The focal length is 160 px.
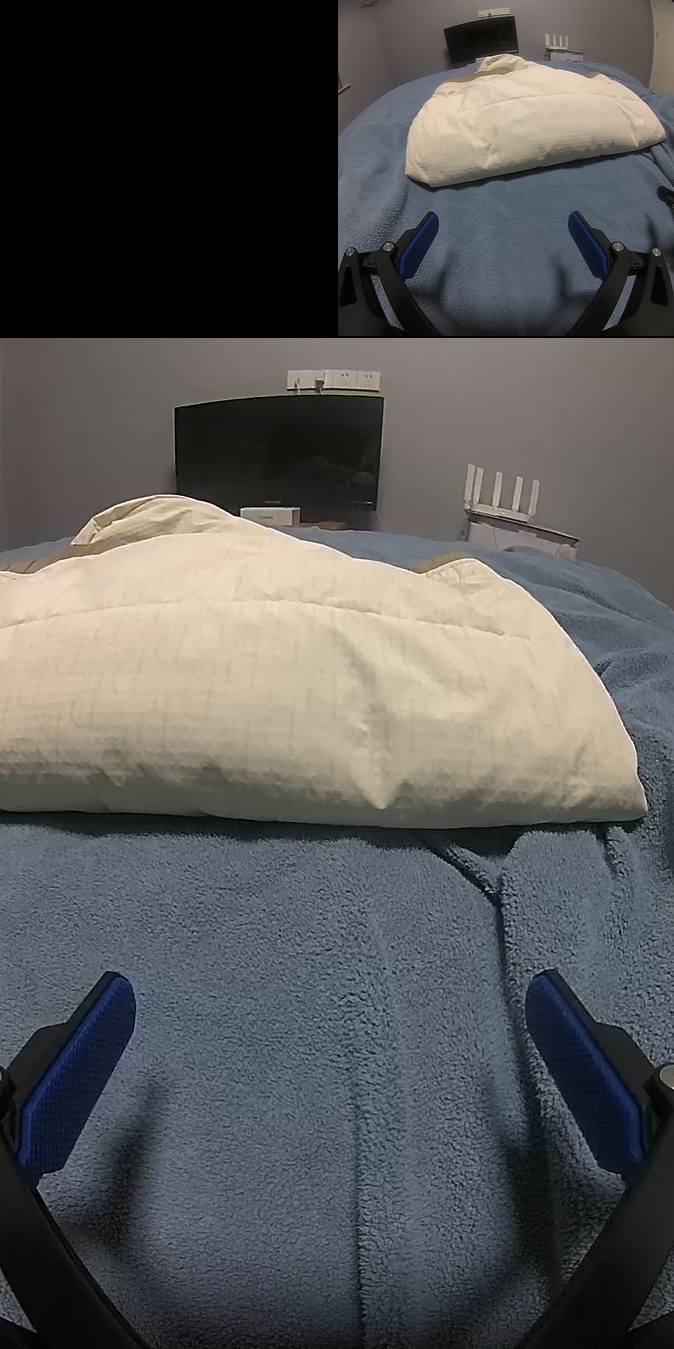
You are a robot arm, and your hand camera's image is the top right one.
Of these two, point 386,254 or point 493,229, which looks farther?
point 493,229

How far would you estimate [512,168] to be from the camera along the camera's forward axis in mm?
211

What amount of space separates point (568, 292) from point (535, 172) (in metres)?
0.159

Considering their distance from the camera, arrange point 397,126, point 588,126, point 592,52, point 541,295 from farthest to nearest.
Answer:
point 592,52 → point 397,126 → point 588,126 → point 541,295

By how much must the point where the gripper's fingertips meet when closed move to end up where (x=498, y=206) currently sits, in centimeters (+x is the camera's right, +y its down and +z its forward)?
(-0.6, 1.0, 5.8)

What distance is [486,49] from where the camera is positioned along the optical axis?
1301 mm

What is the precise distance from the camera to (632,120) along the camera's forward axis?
0.219 meters

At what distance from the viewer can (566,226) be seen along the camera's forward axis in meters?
0.159

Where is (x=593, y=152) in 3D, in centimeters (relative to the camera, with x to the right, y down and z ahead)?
(13.2, -2.4, 21.5)

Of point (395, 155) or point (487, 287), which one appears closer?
point (487, 287)

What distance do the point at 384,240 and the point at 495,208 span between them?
152mm

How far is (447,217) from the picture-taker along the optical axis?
180 mm

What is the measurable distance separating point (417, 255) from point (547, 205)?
5.85 inches

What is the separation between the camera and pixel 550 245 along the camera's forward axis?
0.480ft

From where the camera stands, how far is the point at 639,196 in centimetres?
16.5

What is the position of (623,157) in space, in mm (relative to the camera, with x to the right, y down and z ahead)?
(203, -18, 220)

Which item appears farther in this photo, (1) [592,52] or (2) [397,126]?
(1) [592,52]

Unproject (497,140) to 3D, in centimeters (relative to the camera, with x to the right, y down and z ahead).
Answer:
(-1.1, -3.7, 21.1)

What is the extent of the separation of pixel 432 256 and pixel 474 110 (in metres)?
0.202

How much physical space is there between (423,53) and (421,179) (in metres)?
2.012

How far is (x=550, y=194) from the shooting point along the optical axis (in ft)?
0.631

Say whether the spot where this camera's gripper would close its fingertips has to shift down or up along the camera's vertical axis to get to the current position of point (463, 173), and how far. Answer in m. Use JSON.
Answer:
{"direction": "up", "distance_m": 0.029}

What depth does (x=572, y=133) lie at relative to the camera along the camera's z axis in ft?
0.678

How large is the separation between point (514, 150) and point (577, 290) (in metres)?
0.181

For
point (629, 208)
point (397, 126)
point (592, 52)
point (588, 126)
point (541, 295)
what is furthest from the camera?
point (592, 52)

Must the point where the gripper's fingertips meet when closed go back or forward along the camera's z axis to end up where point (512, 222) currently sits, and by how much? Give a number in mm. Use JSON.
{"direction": "forward", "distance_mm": 42}

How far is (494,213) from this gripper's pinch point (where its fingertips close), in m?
0.055
